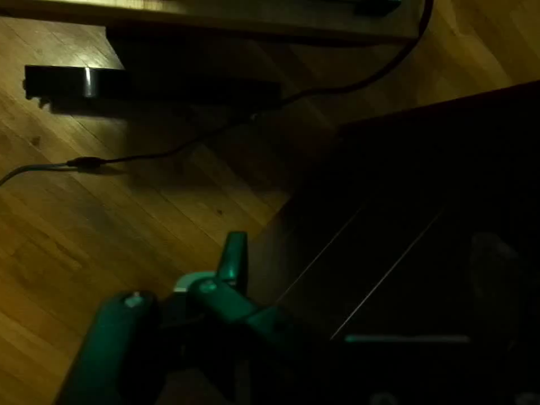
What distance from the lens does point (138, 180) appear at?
1.207 m

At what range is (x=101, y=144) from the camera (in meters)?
1.178

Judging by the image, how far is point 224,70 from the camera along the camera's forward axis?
1229 millimetres

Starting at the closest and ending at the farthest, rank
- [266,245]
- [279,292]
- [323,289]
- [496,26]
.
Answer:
[323,289]
[279,292]
[266,245]
[496,26]

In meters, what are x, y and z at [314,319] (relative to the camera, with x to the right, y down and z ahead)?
(0.062, 0.161, 0.566)

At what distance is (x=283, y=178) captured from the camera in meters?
1.297

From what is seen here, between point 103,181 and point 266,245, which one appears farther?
point 103,181

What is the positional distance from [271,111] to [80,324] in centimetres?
84.6

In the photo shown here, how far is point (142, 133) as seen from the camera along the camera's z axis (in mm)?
1196

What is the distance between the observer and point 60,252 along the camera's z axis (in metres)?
1.183

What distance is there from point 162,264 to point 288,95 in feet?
2.102

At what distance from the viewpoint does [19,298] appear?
3.848ft

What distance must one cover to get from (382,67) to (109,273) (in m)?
1.064

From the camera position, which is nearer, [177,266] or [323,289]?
[323,289]

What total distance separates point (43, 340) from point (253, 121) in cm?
88.1

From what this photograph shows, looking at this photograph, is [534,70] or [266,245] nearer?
[266,245]

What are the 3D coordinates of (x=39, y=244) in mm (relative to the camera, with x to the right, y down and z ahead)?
(-646, 119, 1170)

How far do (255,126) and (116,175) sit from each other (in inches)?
16.93

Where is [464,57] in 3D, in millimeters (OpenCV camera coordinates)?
(670, -500, 1412)

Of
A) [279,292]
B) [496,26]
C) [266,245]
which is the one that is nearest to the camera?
[279,292]

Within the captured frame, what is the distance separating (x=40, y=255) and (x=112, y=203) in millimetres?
243

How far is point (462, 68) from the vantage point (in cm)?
141.3

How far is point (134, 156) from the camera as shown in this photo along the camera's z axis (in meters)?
1.197
